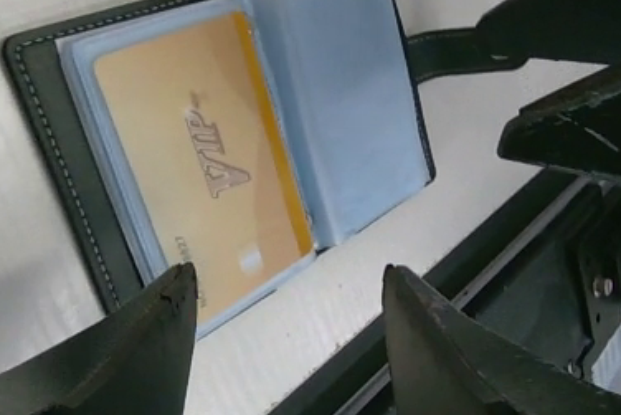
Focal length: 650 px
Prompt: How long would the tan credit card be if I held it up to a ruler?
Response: 0.082 m.

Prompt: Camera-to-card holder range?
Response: 0.217 m.

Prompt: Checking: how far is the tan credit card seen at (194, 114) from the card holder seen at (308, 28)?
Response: 0.054 m.

